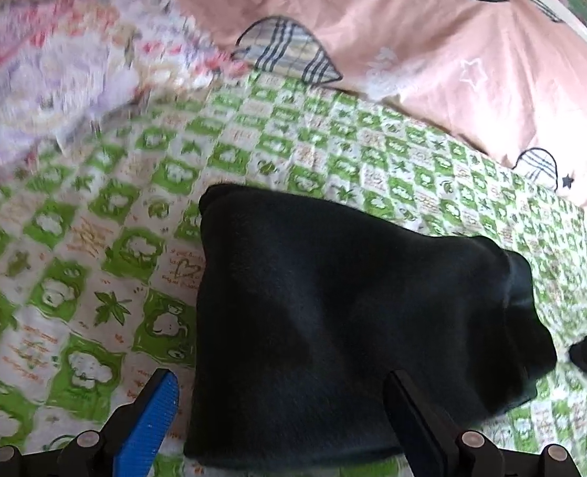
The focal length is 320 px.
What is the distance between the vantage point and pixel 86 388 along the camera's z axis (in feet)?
0.424

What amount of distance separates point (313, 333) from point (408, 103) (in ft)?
1.547

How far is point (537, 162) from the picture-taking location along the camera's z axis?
526mm

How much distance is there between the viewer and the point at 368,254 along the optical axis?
17.9cm

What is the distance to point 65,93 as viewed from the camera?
0.251 metres

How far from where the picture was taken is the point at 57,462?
0.165ft

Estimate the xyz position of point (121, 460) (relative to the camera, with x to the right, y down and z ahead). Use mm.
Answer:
(-41, 51, 55)

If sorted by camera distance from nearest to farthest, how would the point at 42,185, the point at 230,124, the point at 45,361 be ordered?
the point at 45,361 < the point at 42,185 < the point at 230,124

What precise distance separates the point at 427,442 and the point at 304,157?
1.053ft

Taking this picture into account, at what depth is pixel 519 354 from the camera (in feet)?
0.533

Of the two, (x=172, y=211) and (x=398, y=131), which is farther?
(x=398, y=131)

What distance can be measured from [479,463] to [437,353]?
4.39 inches

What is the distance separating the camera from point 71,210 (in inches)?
8.35

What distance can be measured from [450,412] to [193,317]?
0.159m

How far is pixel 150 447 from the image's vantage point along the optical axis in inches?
2.88

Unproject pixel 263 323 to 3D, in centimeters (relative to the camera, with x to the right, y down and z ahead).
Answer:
(-1.3, 3.6, 13.3)

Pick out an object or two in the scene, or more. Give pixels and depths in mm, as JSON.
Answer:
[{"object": "green-and-white checked bedsheet", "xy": [25, 270], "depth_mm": 162}, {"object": "black pants", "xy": [340, 323], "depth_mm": 154}]

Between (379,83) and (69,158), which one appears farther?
(379,83)
